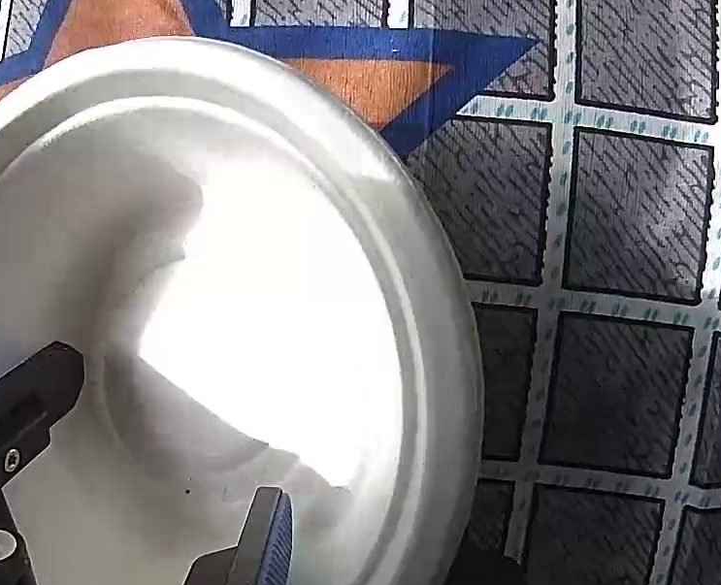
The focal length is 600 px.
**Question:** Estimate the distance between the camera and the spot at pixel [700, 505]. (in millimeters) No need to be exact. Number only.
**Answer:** 124

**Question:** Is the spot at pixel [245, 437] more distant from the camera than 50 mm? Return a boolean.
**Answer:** true

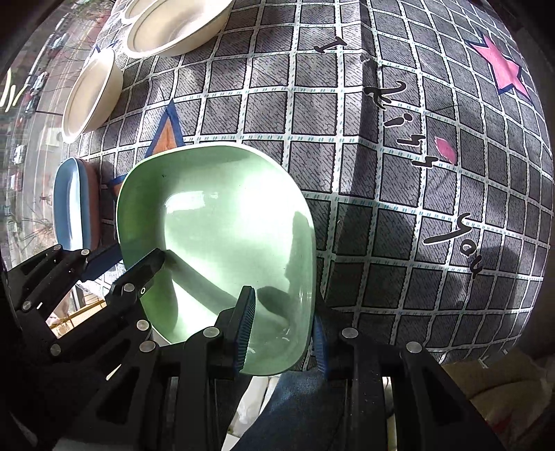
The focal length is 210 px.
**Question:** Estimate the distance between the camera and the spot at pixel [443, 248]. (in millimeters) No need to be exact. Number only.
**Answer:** 207

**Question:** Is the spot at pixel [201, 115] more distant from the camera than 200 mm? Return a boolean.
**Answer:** true

